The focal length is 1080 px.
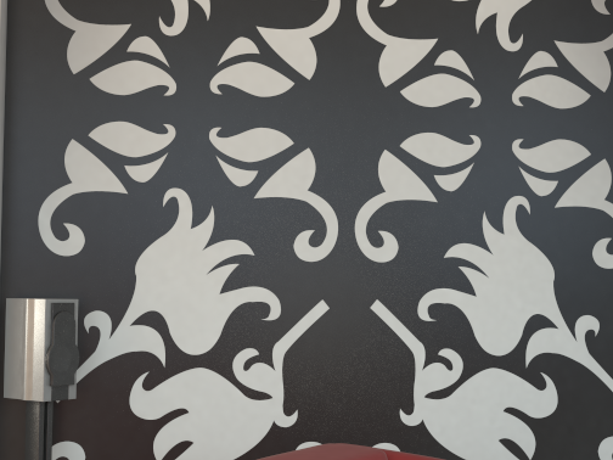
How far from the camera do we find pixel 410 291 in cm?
388

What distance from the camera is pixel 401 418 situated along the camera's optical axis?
385 cm

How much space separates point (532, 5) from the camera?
4.02m

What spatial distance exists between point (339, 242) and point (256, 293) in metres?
0.35

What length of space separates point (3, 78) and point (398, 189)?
56.4 inches

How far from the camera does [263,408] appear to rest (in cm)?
377

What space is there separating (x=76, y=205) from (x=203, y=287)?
53 centimetres

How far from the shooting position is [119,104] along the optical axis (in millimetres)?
3740

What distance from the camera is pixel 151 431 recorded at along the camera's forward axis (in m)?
3.70

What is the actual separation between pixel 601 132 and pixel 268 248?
1.32 metres

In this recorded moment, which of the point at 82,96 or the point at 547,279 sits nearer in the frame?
the point at 82,96

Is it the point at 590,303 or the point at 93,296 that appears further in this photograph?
the point at 590,303

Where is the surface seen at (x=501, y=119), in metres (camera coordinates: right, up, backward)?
(0.71, 0.40, -3.98)

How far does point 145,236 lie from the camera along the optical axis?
12.2 ft

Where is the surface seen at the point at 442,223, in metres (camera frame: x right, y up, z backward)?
(0.49, 0.02, -3.92)

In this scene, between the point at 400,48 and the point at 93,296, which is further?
the point at 400,48

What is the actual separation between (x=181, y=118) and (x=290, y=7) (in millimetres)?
561

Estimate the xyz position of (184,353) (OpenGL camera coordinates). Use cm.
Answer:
(-43, -43, -373)

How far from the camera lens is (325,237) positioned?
3841 millimetres

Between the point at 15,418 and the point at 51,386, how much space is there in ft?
1.07

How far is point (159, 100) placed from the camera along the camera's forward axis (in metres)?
3.77
